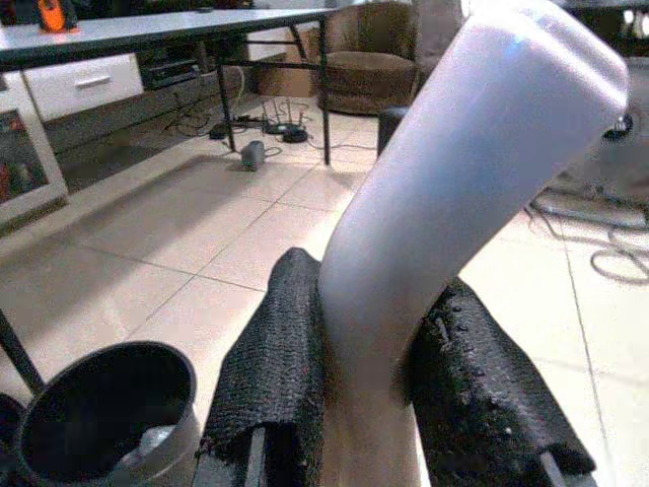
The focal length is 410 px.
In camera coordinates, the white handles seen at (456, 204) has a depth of six centimetres.
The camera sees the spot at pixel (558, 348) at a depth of ninety centimetres.
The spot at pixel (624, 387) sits eighty-two centimetres from the camera.
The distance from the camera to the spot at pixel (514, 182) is six centimetres.
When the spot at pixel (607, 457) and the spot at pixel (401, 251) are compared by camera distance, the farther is the spot at pixel (607, 457).
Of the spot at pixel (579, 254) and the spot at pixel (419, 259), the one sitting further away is the spot at pixel (579, 254).
